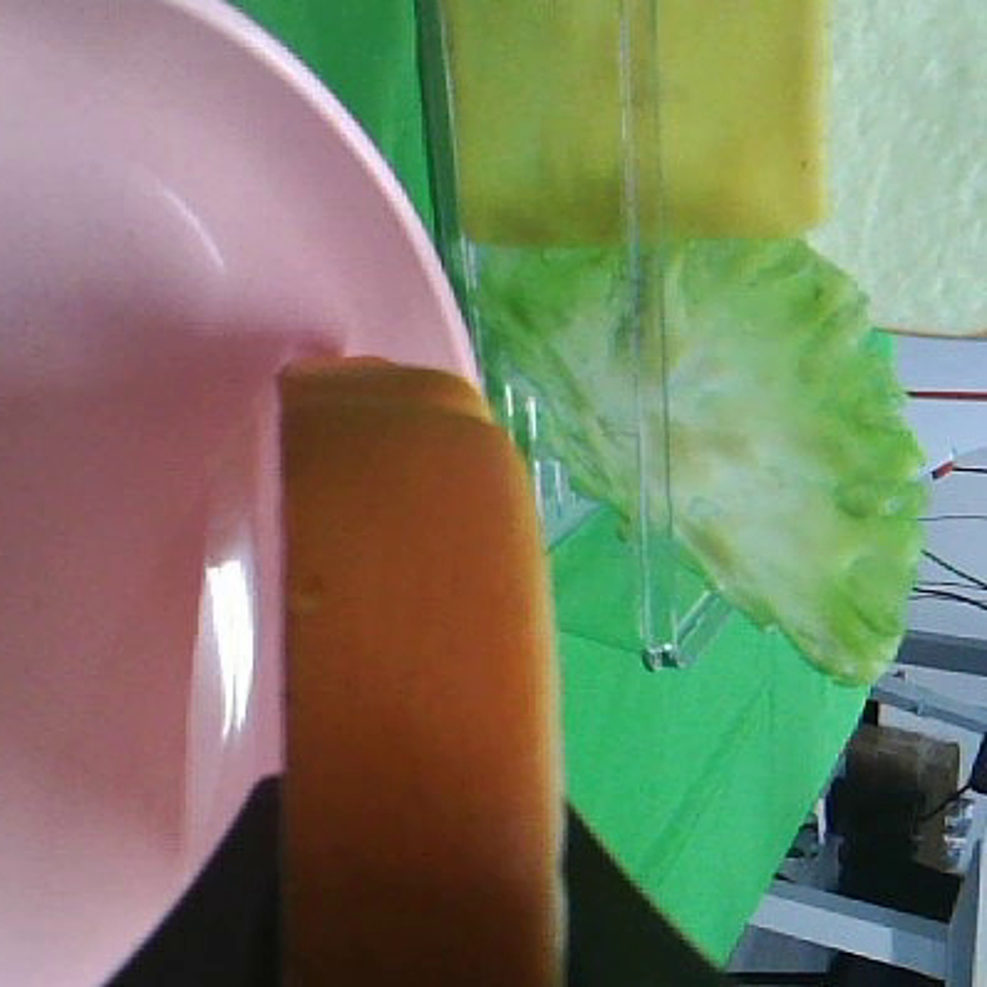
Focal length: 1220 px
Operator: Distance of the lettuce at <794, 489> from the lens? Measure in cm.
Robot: 22.4 cm
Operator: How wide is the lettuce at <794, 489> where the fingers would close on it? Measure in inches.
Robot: 2.3 in
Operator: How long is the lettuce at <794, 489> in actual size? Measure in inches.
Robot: 3.7 in
